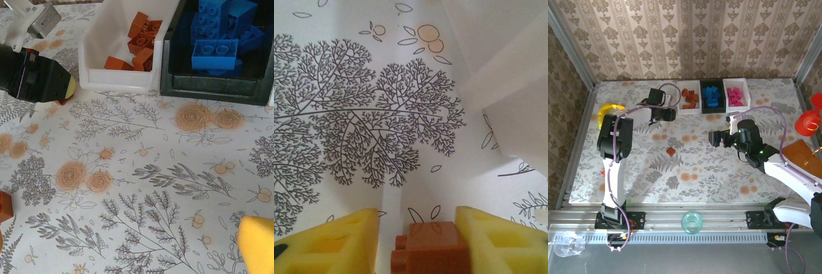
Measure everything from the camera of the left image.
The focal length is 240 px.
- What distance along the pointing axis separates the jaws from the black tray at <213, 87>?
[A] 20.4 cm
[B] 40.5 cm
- A
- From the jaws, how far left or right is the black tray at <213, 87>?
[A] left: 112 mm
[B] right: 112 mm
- B
